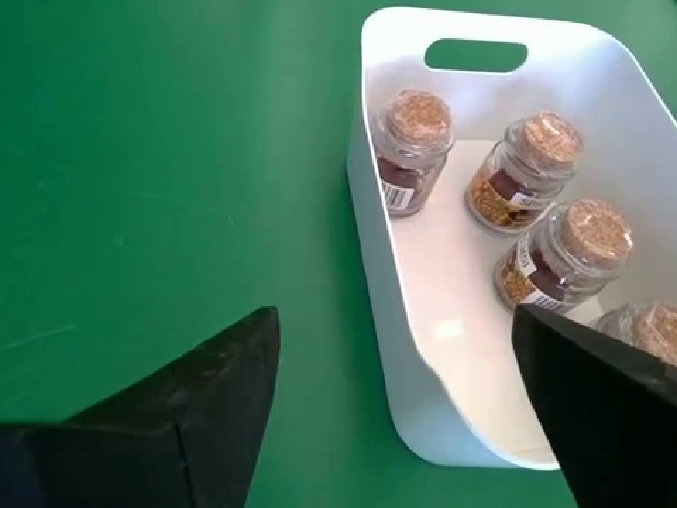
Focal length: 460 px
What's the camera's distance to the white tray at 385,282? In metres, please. 0.181m.
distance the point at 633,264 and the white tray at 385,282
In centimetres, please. 12.8cm.
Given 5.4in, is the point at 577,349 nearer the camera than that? Yep.
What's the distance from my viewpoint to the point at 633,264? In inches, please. 8.5in.
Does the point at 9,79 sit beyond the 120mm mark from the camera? Yep.
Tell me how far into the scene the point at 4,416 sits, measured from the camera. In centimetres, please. 17.6cm.
